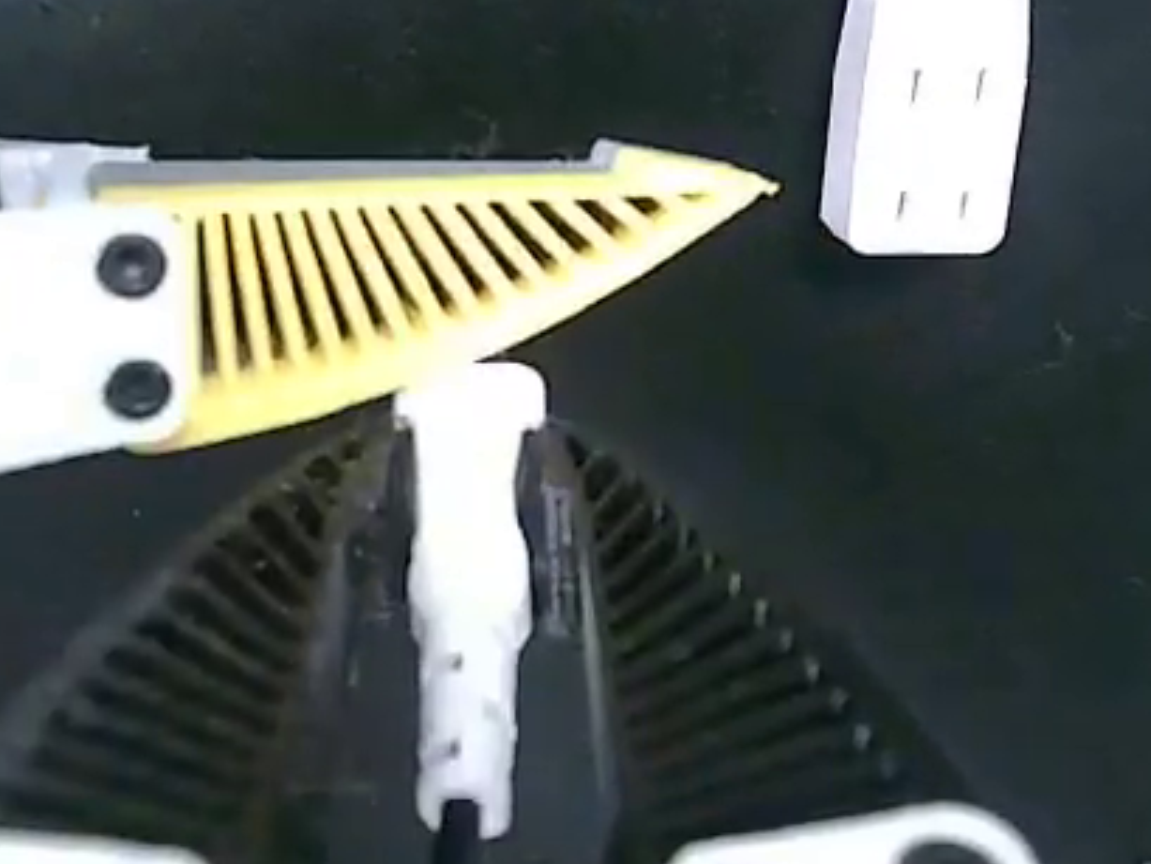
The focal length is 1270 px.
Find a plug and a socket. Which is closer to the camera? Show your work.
Plug: pixel (462, 614), depth ≈ 12.1 cm
Socket: pixel (932, 113), depth ≈ 23.1 cm
Depths: 12.1 < 23.1
Closer to the camera: plug
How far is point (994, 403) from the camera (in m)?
0.269
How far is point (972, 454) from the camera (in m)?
0.271
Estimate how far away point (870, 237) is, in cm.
23.6
